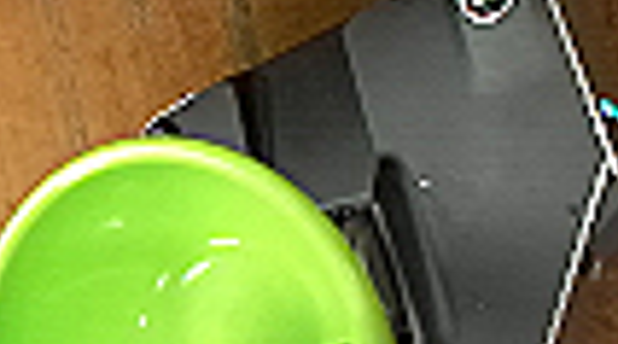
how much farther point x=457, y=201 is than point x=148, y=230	40.4 cm
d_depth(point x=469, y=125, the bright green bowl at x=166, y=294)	38.5 cm
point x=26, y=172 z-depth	153.5 cm
